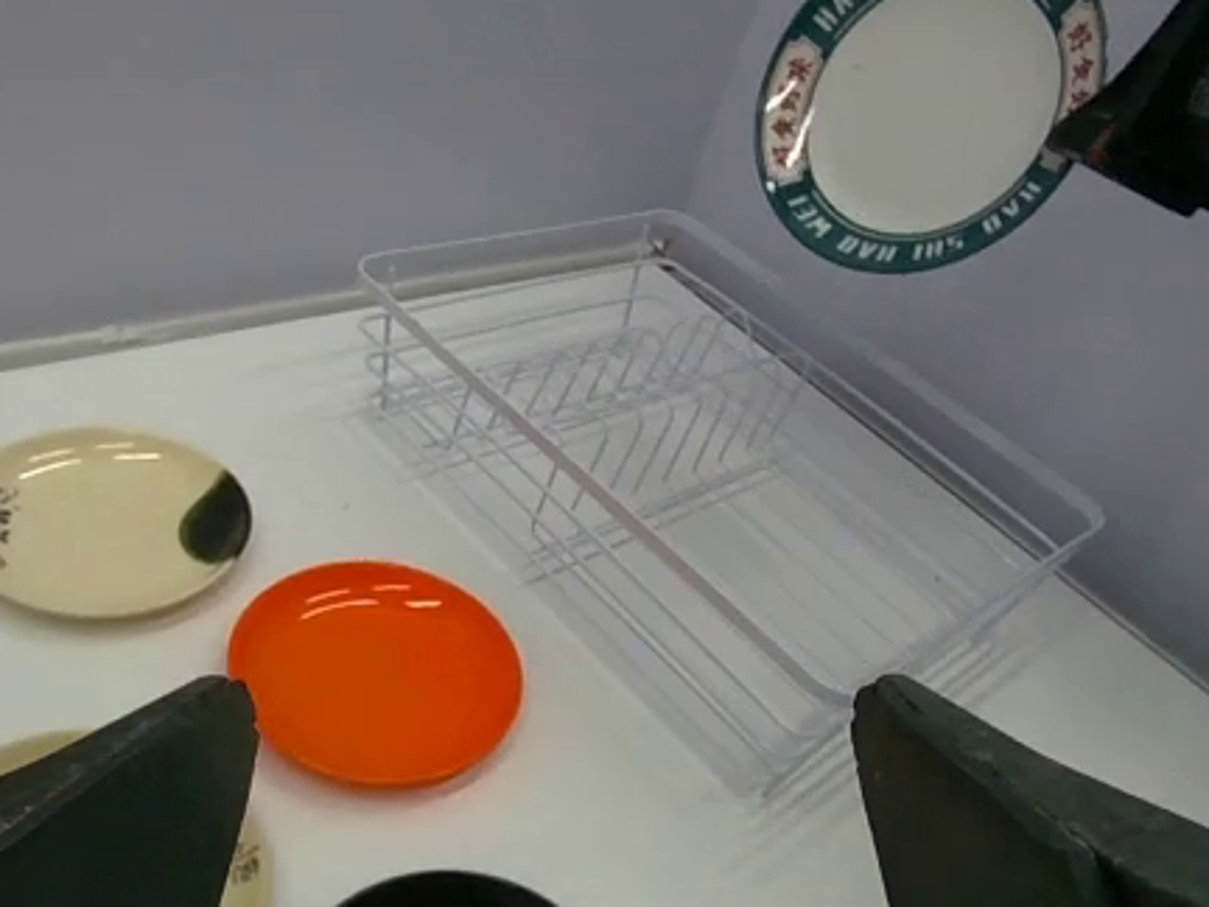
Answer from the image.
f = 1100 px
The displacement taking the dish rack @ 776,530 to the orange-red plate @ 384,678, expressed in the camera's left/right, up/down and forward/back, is 0.236 m left, 0.084 m down and 0.201 m back.
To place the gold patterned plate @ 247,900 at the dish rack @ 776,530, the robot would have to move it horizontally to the right in the image.
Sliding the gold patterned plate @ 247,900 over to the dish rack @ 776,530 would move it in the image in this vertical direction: up.
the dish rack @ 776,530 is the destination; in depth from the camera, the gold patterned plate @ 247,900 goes farther
